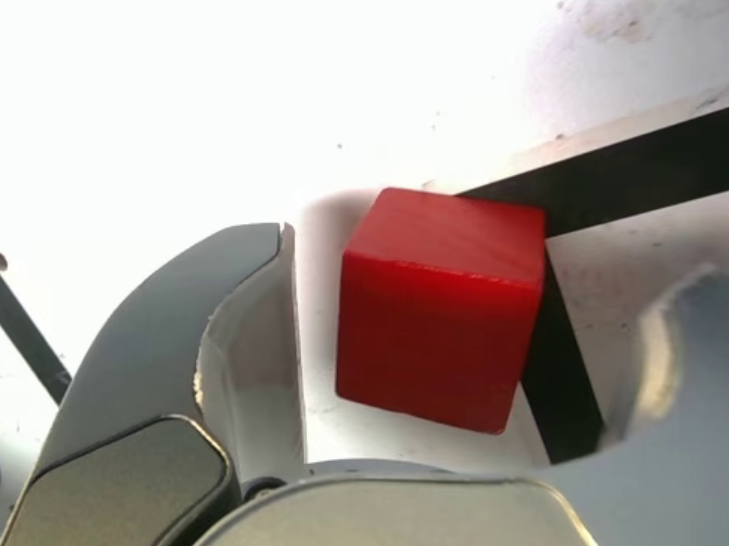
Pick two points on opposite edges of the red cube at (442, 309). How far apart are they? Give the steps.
Actual size ≈ 3.8 cm
Edges: (340, 295), (533, 323)
Apparent size = √((533 - 340)² + (323 - 295)²) = 195 px
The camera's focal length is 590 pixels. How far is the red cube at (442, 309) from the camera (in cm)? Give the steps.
Depth = focal length × actual size / apparent size = 590 × 3.8 / 195 = 11.5 cm
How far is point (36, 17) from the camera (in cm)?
16.7
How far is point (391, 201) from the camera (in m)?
0.145
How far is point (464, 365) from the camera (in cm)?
11.9
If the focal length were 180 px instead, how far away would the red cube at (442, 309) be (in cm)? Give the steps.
Depth = focal length × actual size / apparent size = 180 × 3.8 / 195 = 3.5 cm
